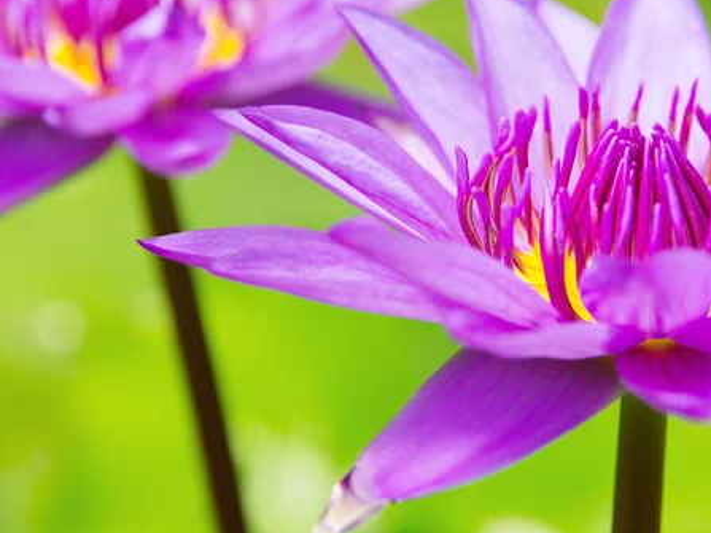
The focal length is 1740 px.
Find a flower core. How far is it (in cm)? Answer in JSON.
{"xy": [638, 196], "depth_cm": 24.1}
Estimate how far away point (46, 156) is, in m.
0.29
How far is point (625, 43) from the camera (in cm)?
27.3
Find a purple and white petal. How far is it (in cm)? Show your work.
Location: (299, 268)
Edges: (140, 242), (439, 303)
Size in pixels = sqrt((439 - 140)^2 + (303 - 242)^2) = 305 px
Real size ≈ 3.8 cm
Depth = focal length * real size / size in pixels = 1740 * 3.8 / 305 = 21.7 cm
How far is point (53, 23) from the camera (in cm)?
32.6
